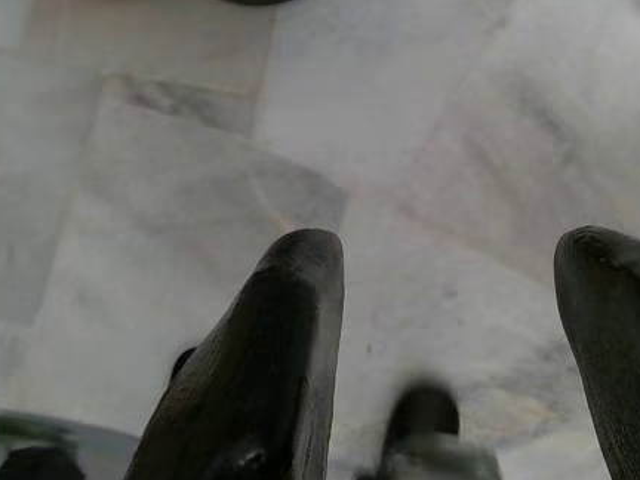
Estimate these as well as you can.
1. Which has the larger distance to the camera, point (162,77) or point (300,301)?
Point (162,77) is deeper.
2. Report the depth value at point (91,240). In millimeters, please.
Estimated at 691mm.
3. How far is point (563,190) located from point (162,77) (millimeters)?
I get 477mm.
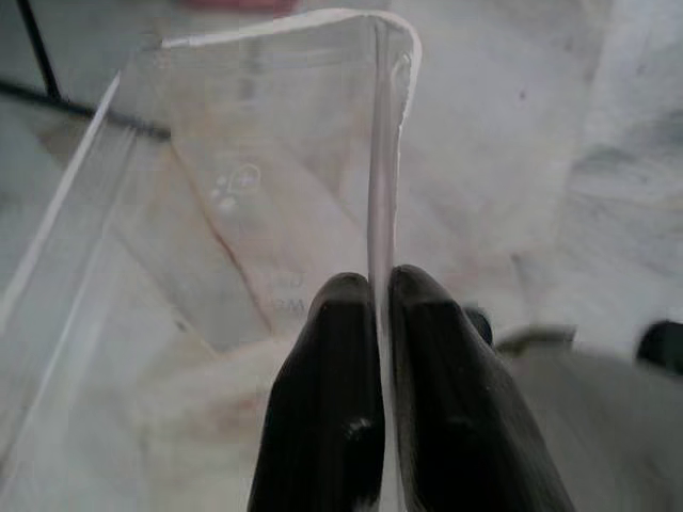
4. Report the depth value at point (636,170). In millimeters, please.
Estimated at 628mm.
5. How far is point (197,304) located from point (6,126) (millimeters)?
I get 550mm.
